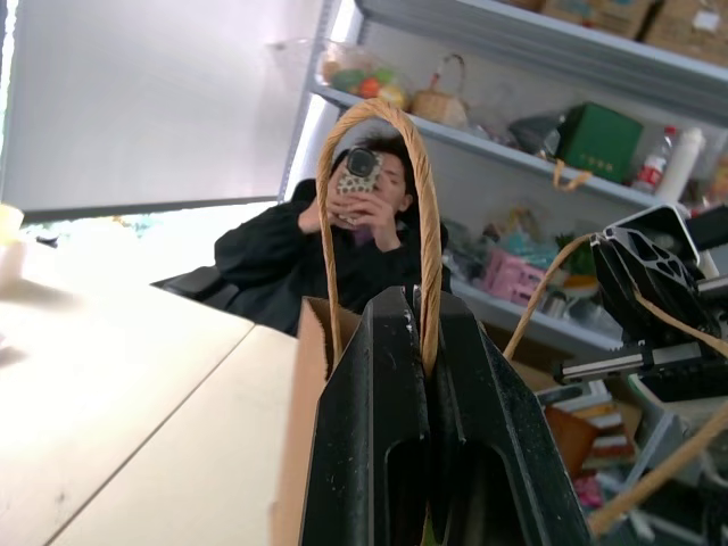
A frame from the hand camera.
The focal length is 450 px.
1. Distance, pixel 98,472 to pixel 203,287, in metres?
~0.668 metres
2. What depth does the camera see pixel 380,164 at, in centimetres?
~93.6 centimetres
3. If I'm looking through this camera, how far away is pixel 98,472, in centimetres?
~35.1 centimetres
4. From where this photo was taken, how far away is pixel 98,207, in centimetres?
~101.5 centimetres
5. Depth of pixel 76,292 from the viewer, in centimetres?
~58.3 centimetres
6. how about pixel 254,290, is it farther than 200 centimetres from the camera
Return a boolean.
false
